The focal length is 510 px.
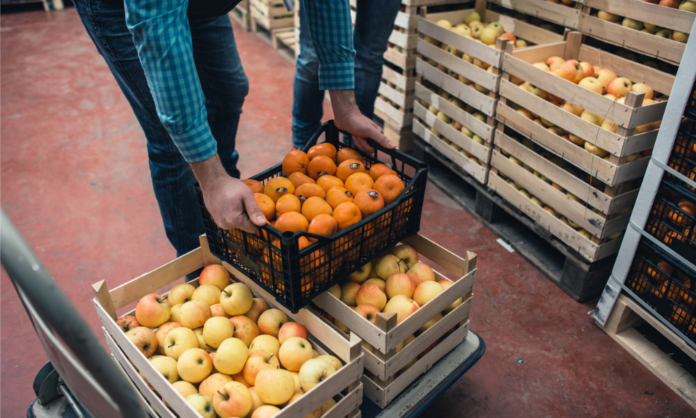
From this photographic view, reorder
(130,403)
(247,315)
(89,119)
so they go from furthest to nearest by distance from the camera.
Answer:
(89,119) → (247,315) → (130,403)

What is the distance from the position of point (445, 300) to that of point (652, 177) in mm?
979

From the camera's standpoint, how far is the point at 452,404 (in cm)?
193

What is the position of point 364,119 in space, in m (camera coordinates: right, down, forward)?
(0.06, -0.34, 1.90)

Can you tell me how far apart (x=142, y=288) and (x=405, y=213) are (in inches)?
36.9

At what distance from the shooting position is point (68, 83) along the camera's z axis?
4.86 metres

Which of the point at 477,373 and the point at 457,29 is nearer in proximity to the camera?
the point at 477,373

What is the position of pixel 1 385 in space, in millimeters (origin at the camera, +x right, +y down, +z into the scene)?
(-1348, 686, 1967)

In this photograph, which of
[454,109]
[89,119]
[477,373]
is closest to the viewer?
[477,373]

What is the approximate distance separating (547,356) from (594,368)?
180 millimetres

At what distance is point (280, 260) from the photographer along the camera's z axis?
4.74 ft

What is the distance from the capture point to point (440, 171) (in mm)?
3416

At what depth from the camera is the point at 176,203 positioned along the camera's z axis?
2.10 meters

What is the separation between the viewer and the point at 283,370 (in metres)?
1.38

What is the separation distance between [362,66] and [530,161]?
3.54 feet

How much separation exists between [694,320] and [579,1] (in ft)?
5.13

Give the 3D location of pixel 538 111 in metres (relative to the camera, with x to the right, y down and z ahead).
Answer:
(0.91, -0.46, 2.41)

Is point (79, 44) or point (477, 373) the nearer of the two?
point (477, 373)

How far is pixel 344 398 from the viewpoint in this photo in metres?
1.39

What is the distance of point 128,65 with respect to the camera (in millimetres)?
1742

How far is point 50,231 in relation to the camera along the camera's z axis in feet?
9.46

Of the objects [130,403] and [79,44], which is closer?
[130,403]

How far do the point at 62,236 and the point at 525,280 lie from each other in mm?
2520
